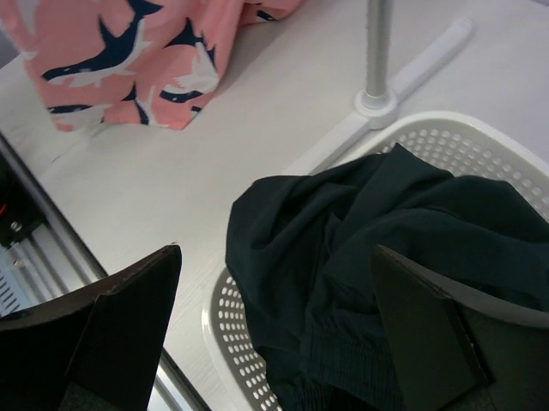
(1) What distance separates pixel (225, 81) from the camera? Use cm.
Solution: 53.2 cm.
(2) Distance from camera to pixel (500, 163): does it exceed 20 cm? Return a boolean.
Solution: True
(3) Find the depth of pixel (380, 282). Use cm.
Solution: 13.6 cm.
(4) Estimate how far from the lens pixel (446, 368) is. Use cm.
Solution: 8.4 cm.
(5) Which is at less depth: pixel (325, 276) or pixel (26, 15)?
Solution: Pixel (325, 276).
